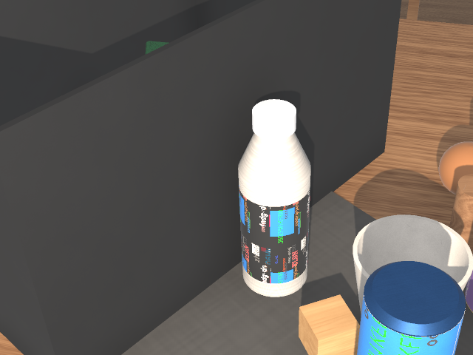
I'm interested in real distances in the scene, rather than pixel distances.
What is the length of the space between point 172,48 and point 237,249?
8.08 inches

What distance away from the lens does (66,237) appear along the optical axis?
428 mm

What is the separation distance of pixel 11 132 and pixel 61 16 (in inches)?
13.06

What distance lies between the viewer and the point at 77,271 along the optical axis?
17.60 inches

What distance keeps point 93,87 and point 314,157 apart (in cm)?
25.9

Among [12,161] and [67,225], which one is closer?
[12,161]

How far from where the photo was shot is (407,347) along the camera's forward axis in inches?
14.46

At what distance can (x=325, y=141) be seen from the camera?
24.00 inches

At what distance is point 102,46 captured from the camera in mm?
720

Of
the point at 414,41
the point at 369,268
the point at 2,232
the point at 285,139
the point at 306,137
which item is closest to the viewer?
the point at 2,232

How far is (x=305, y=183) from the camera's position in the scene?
0.50 meters

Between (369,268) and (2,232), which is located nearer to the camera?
(2,232)

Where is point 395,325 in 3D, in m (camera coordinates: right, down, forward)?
(0.081, 0.075, 0.364)

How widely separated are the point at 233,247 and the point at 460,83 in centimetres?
37.6

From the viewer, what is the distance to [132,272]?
1.603ft

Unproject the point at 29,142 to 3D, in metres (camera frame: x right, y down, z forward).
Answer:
(-0.110, -0.019, 0.378)

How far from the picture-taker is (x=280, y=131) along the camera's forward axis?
0.47 m
